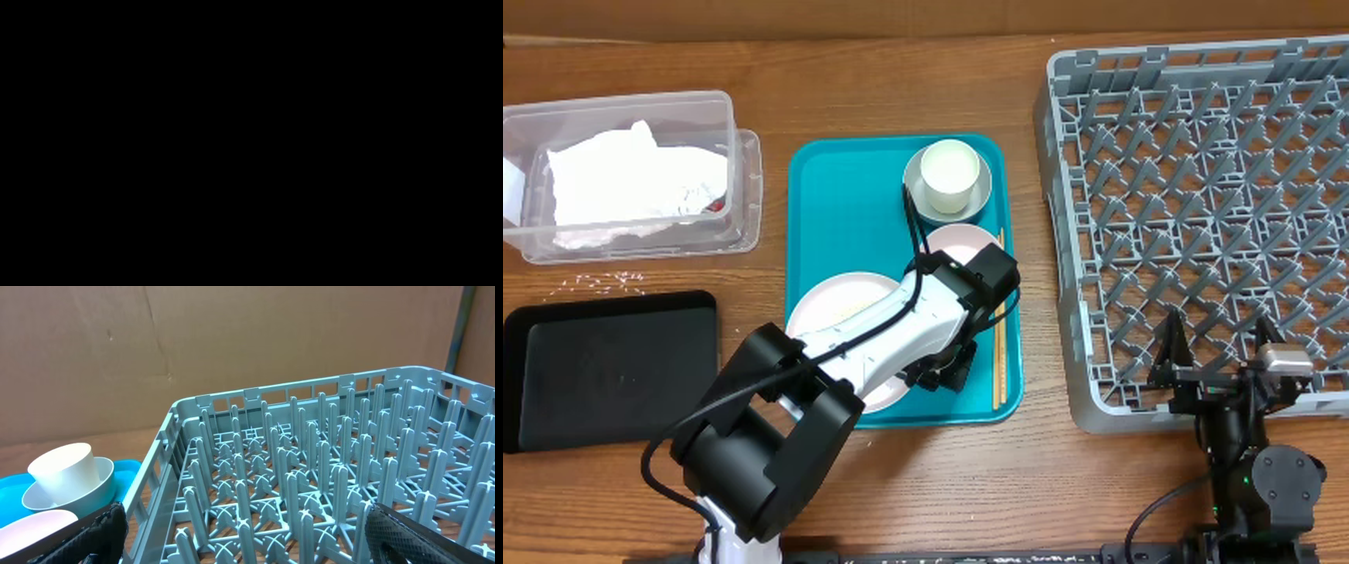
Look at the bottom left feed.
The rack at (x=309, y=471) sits 0.312 metres from the gripper's fingertips.
